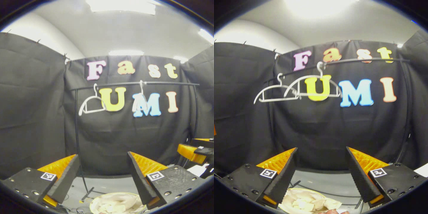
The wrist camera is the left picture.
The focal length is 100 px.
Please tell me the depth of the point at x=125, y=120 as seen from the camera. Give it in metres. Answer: 1.196 m
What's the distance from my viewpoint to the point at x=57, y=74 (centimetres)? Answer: 122.1 cm
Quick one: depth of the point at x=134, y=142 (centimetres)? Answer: 116.2 cm
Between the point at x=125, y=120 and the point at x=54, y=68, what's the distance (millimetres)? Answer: 1321 mm
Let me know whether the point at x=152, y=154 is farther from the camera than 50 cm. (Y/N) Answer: Y
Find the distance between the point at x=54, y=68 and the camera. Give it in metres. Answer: 1.143 m
